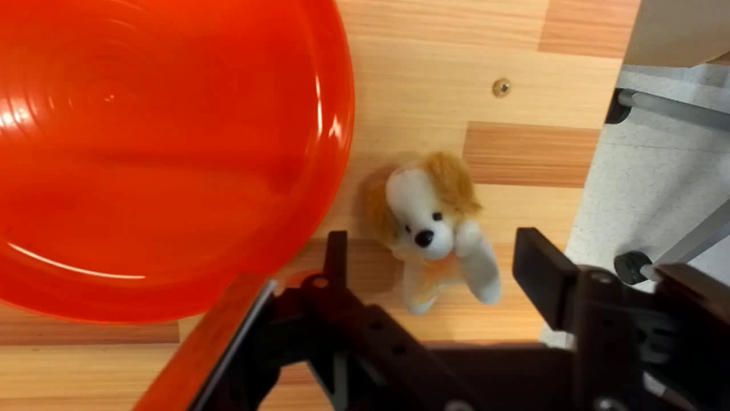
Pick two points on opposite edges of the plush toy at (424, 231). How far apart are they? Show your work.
Real span ~ 6.0 cm
Opposite edges: (405, 163), (441, 288)
Span in pixels = sqrt((441 - 405)**2 + (288 - 163)**2) = 130 px
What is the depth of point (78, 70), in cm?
15.7
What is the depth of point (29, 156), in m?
0.17
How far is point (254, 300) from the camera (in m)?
0.11
